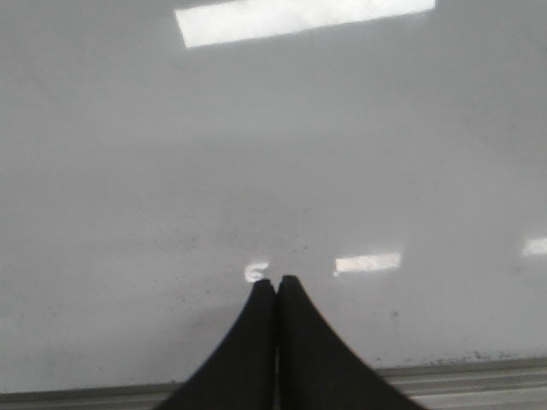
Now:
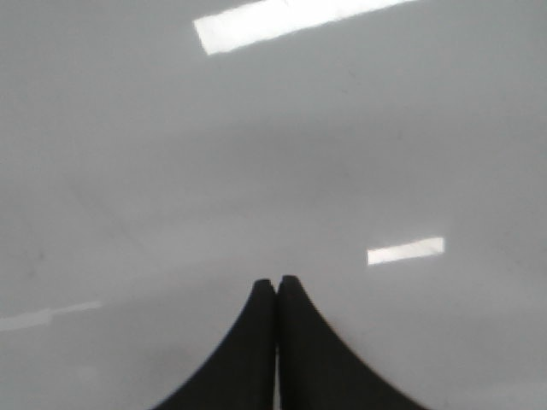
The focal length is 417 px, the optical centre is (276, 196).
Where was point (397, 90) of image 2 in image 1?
out of view
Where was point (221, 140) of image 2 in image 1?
out of view
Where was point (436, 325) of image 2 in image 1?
[393, 218]
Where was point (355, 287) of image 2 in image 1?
[308, 171]
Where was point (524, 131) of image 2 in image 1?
[505, 15]
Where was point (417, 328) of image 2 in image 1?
[372, 220]
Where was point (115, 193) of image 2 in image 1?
[39, 41]
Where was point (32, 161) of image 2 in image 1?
out of view
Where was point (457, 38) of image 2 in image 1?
out of view
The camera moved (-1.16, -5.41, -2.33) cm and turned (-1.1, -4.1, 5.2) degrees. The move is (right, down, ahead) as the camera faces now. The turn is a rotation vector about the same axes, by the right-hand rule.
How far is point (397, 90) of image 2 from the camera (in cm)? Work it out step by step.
Match in image 1: out of view, so can't triangulate
Estimated depth ~ 18.4 cm
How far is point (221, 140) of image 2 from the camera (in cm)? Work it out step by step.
Match in image 1: out of view, so can't triangulate
Estimated depth ~ 18.9 cm
